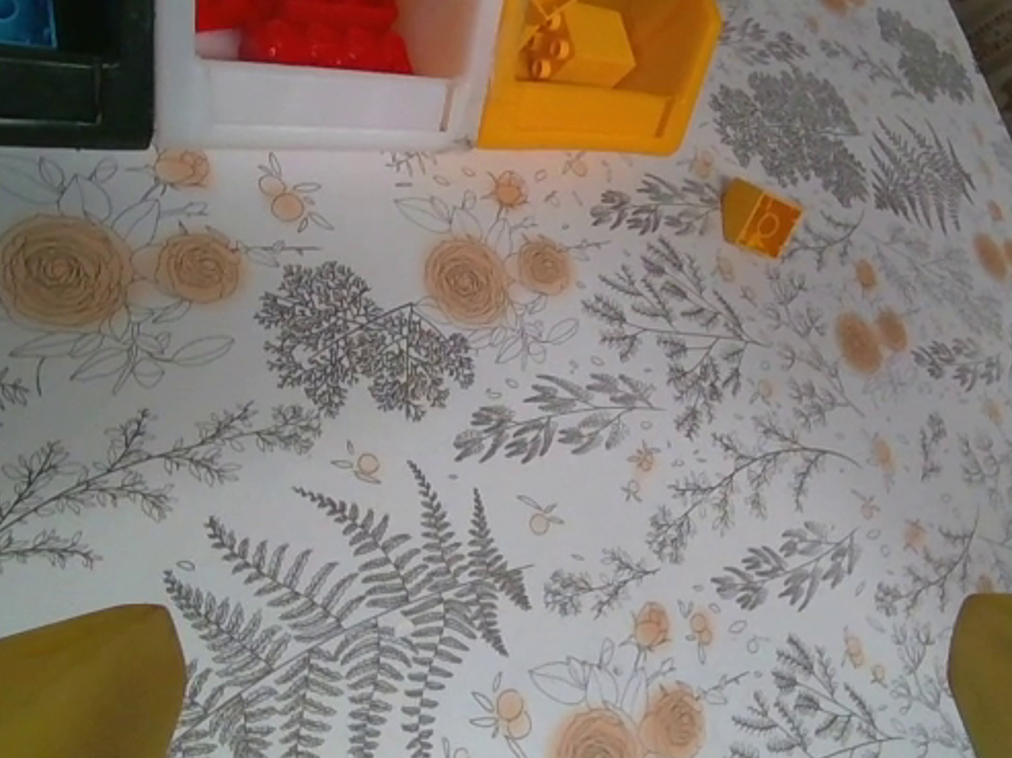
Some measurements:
When the black container at (85, 95) is moved over to the orange lego at (760, 222), does it end up farther from the camera or closer to it?
Answer: Farther.
Horizontally, relative to the black container at (85, 95), is the orange lego at (760, 222) left or right in the picture?
Answer: Right.
Estimate the width of the orange lego at (760, 222): is it below 0.07 m? (Y/N)
Answer: Y.
